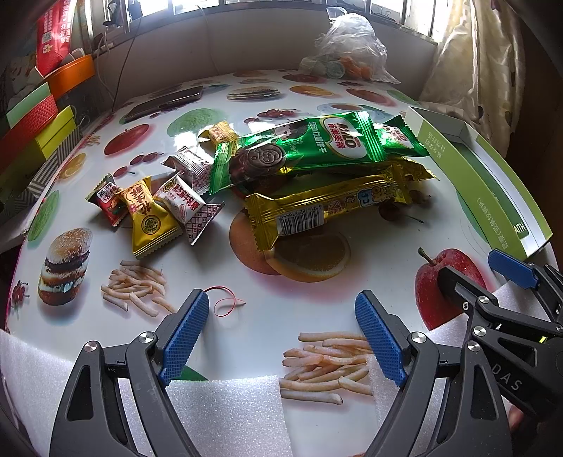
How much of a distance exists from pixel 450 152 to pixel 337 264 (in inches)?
7.62

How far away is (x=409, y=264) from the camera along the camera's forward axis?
131mm

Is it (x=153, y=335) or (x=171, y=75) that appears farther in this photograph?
(x=171, y=75)

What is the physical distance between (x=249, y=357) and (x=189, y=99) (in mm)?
402

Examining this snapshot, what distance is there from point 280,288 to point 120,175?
0.716ft

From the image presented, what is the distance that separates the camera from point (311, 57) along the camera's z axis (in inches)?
15.03

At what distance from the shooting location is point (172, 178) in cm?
15.1

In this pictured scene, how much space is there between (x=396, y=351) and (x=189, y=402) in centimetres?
10.1

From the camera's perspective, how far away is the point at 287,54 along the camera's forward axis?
429mm

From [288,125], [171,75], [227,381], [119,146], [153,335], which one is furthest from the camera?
[171,75]

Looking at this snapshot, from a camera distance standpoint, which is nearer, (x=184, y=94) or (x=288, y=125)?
(x=288, y=125)

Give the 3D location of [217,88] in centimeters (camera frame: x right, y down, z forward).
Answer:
(-12.6, -29.7, 34.7)

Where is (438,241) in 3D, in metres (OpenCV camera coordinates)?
(0.127, 0.004, 0.141)

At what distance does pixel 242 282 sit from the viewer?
0.409 ft

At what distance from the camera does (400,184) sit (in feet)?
0.511

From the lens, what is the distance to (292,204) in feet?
0.423

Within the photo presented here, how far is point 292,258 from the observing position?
134 mm

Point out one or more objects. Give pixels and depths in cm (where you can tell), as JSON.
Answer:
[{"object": "yellow foil candy pillow", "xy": [149, 219], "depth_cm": 13.5}, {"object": "glossy tablecloth", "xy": [369, 246], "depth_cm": 13.9}, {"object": "long gold foil bar", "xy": [327, 208], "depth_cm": 13.2}, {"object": "thin red rubber band", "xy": [227, 302]}]
